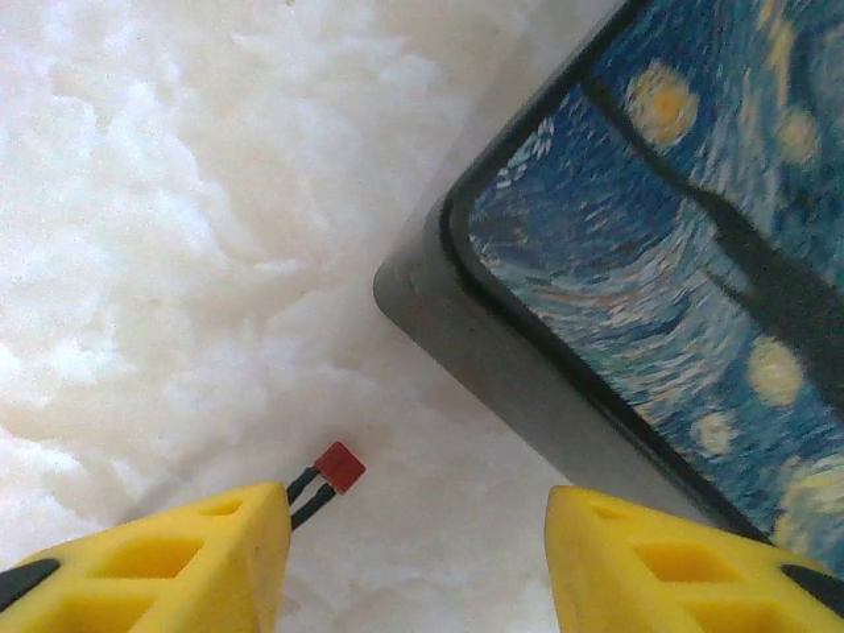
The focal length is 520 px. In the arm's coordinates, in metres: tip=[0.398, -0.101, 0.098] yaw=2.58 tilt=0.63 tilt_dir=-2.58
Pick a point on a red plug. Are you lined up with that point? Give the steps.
Red plug: at (340, 468)
Going straight down, the gripper lands at: (346, 452)
Gap right in the picture ≈ -0.002 m
Gap up in the picture ≈ -0.005 m
Picture right, in the arm's axes = (cos(yaw), sin(yaw)) = (cos(2.58), sin(2.58)) = (-0.846, 0.533)
Picture up, in the arm's axes = (-sin(yaw), cos(yaw)) = (-0.533, -0.846)
Move = gap right × picture right + gap up × picture up = -0.002 × (-0.846, 0.533) + (-0.005) × (-0.533, -0.846) = (0.004, 0.003) m
Target = tip + move = (0.398, -0.101) + (0.004, 0.003) = (0.402, -0.098) m
Distance to move = √(0.004² + 0.003²) = 0.005 m
Lined up (within 0.02 m)? 0.005 < 0.02, so yes
